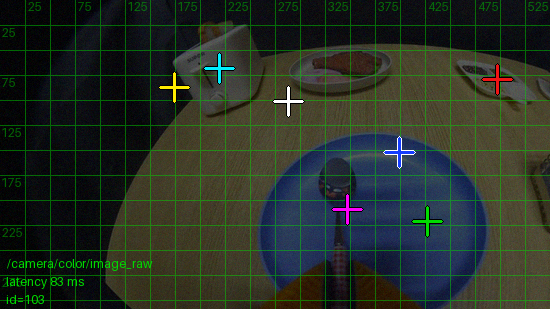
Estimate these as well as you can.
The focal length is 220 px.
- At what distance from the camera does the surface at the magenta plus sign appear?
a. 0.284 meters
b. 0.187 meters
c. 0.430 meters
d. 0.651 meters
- b. 0.187 meters
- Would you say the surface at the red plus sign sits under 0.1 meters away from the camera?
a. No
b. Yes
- a. No
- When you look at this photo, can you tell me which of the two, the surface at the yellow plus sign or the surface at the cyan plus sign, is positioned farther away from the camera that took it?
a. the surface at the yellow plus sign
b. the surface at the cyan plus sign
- a. the surface at the yellow plus sign
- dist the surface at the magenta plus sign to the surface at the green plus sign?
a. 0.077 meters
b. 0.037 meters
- a. 0.077 meters
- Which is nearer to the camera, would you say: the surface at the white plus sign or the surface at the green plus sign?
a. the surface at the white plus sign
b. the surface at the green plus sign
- b. the surface at the green plus sign
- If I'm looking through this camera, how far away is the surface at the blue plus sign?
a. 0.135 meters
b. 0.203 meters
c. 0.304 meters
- b. 0.203 meters
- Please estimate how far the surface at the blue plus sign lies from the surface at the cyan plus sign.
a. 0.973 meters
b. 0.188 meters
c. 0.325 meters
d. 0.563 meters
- c. 0.325 meters
